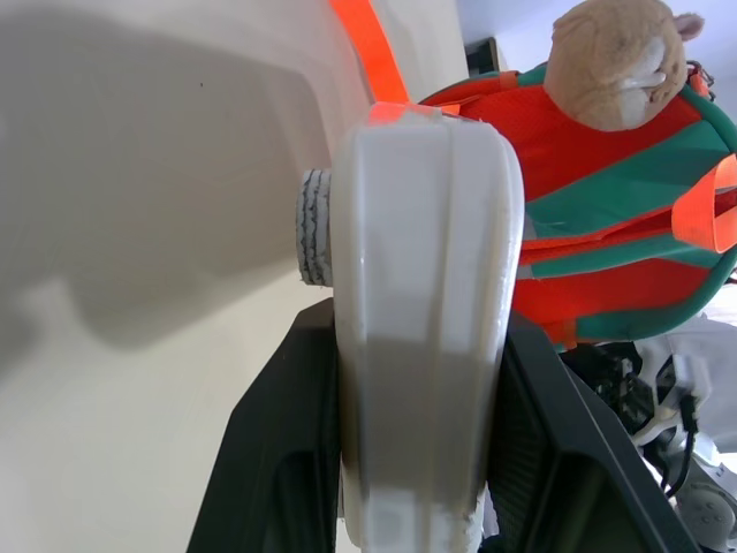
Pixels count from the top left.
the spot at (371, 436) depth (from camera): 0.07 meters
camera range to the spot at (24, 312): 0.11 meters
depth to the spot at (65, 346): 0.12 meters
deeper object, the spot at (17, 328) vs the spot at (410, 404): the spot at (17, 328)
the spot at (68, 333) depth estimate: 0.12 meters
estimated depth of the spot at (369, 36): 0.28 meters
